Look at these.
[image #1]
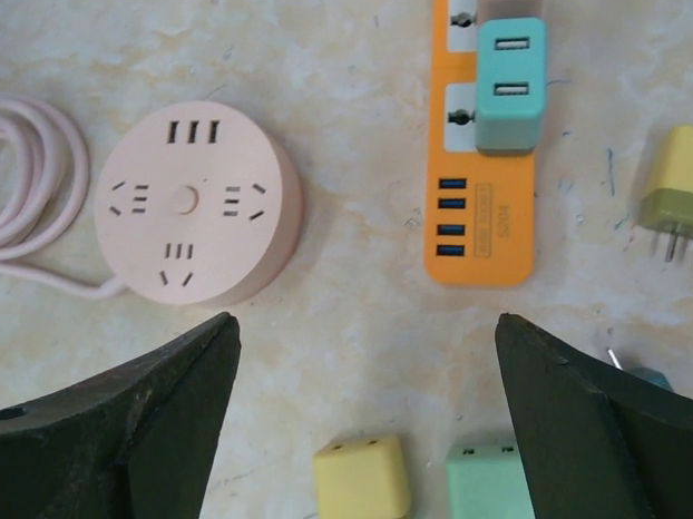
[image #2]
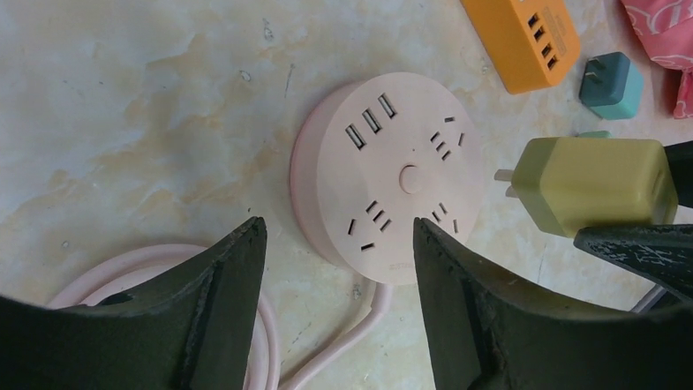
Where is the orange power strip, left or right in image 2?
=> Right
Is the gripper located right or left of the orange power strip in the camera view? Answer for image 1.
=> Left
